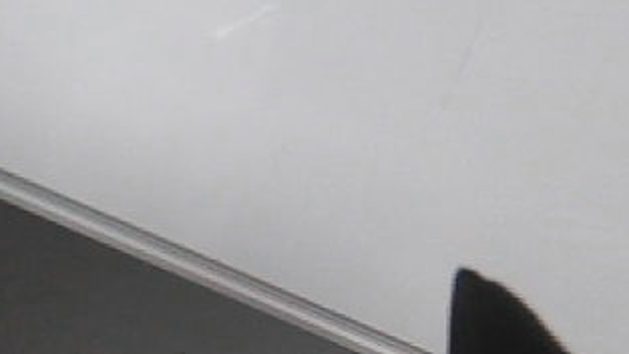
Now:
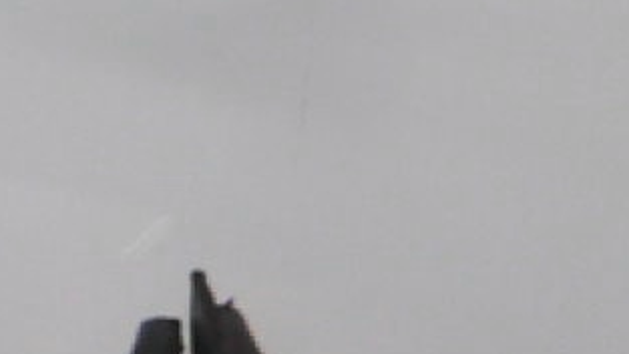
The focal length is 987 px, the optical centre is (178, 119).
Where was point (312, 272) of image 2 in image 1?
[434, 201]
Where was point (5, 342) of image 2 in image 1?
[113, 195]
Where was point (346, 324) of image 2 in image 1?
[456, 253]
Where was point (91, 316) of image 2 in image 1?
[201, 191]
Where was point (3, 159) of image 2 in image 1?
[138, 33]
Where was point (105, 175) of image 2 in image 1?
[240, 70]
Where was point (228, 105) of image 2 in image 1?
[386, 30]
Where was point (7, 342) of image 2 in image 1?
[115, 195]
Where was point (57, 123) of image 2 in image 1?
[200, 10]
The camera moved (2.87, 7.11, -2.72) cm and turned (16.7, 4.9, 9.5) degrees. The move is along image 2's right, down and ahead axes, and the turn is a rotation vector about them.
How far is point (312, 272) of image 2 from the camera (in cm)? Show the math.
Match in image 1: (434, 201)
Lens distortion: small
With the camera's turn undone = (434, 201) rotated by (-16.7, -4.9, -9.5) degrees = (394, 461)
Disparity in y = 461 − 272 = 189 px
Pixels from centre = 461 − 119 = 342 px
Depth = (focal length × move down − pixels from centre × move ahead) ÷ disparity = (987 × 7.11 − 342 × (-2.72)) ÷ 189 = (7017.57 − (-930.24)) ÷ 189 = 7947.81 ÷ 189 = 42.1 cm
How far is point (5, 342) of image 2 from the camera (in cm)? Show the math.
Match in image 1: (113, 195)
Lens distortion: small
With the camera's turn undone = (113, 195) rotated by (-16.7, -4.9, -9.5) degrees = (59, 519)
Disparity in y = 519 − 342 = 177 px
Pixels from centre = 519 − 119 = 400 px
Depth = (focal length × move down − pixels from centre × move ahead) ÷ disparity = (987 × 7.11 − 400 × (-2.72)) ÷ 177 = (7017.57 − (-1088)) ÷ 177 = 8105.57 ÷ 177 = 45.8 cm
